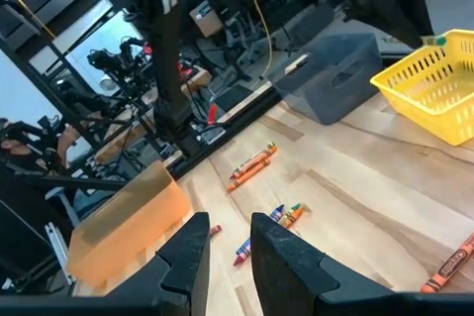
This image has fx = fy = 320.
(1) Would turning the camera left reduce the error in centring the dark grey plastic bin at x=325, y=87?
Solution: No
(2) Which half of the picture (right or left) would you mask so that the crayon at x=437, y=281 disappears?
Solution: Right
